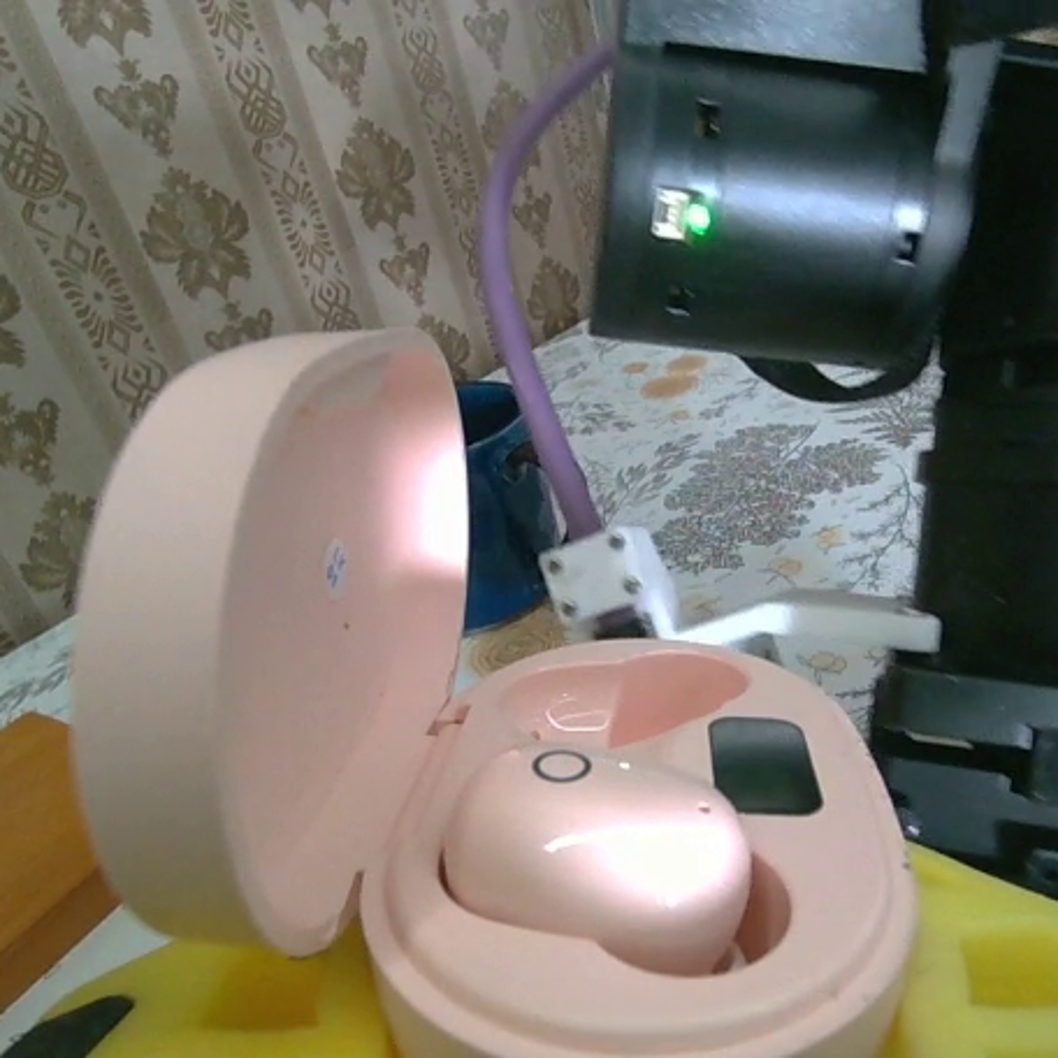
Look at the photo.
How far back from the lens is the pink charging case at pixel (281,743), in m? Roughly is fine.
around 0.06 meters
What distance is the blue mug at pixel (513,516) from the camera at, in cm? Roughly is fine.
around 37 centimeters
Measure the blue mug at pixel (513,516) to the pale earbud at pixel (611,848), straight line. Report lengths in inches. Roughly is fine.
around 13 inches
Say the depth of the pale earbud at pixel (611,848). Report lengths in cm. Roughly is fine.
around 6 centimeters
